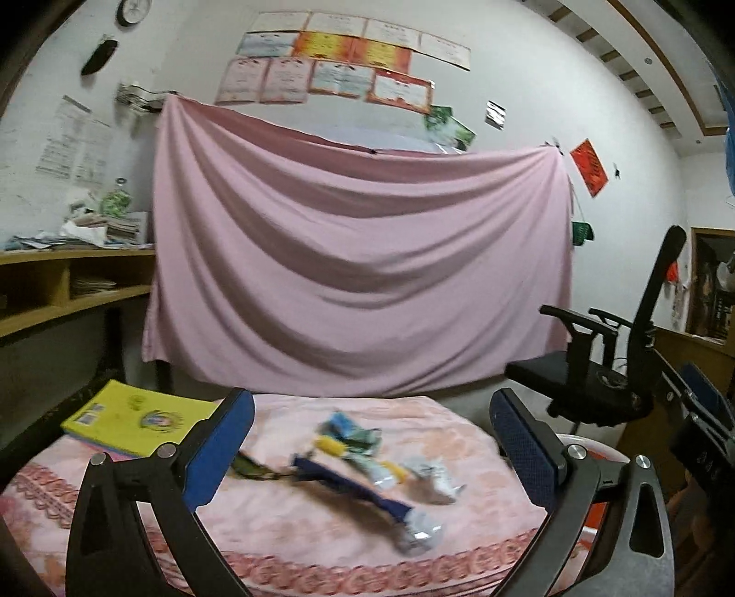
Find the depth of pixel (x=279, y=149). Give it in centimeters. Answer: That's 86.6 cm.
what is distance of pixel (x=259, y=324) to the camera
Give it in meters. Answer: It's 0.928 m away.
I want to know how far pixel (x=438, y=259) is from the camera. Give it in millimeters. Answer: Close to 1035 mm.
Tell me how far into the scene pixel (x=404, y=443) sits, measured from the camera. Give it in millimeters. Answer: Estimated at 318 mm.
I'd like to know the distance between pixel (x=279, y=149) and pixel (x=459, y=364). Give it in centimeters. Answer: About 109.4 cm apart.
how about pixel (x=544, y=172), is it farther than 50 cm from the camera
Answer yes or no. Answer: Yes.
